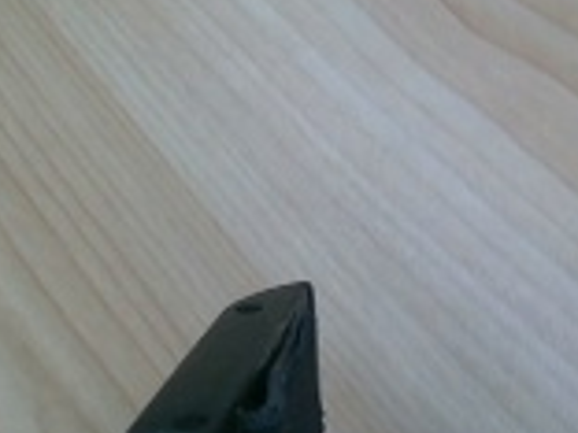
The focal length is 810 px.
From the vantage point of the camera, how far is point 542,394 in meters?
0.14

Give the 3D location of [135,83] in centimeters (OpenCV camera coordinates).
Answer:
(-2.8, -2.5, 16.7)

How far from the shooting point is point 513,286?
5.70 inches

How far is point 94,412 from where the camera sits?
13.7 cm

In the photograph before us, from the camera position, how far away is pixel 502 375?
137mm

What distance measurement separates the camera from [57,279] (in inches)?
5.82

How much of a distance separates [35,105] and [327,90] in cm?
5.4

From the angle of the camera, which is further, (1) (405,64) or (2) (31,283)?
(1) (405,64)

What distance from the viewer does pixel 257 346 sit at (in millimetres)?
82

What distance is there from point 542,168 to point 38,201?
9.4cm

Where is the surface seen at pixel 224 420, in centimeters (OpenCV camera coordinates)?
(-0.5, 1.7, 6.8)

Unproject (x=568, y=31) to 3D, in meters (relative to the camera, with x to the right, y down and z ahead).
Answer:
(0.062, -0.042, 0.174)

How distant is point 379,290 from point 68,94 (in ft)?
0.23

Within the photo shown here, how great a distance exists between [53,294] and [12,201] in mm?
20

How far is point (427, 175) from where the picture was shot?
0.16 metres

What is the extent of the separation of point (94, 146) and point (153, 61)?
2.2 cm

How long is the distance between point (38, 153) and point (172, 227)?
0.092 feet

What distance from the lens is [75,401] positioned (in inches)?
5.43

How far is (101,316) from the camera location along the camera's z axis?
145 mm

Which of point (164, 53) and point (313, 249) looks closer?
point (313, 249)
